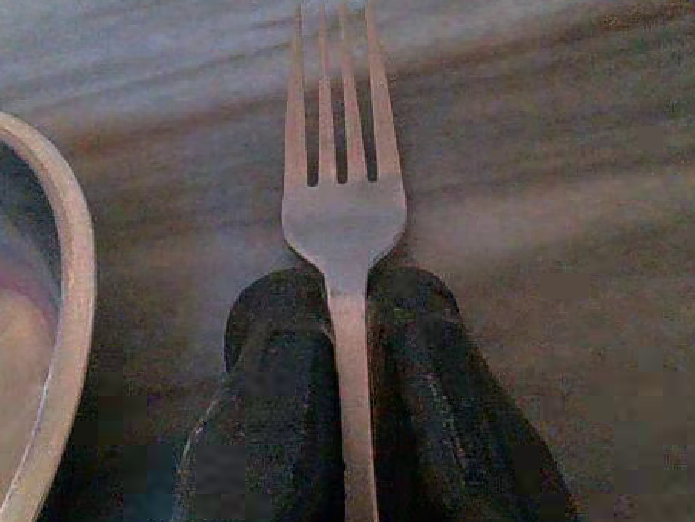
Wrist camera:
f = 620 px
What distance separates the point at x=306, y=203 from the camera in centimeters?
Answer: roughly 12cm
What distance separates the point at x=505, y=301 from the camera in centimeters?
Answer: roughly 11cm
What distance separates the point at x=635, y=246 from the camera in centimeters?
Answer: roughly 11cm
What distance separates the point at x=451, y=146 from the camera in centimeters?
Answer: roughly 13cm
What distance separates the point at x=411, y=349 from the camera in centimeters?
Answer: roughly 8cm
What distance separates the point at x=681, y=459 from the camera in centimeters?
Answer: roughly 9cm
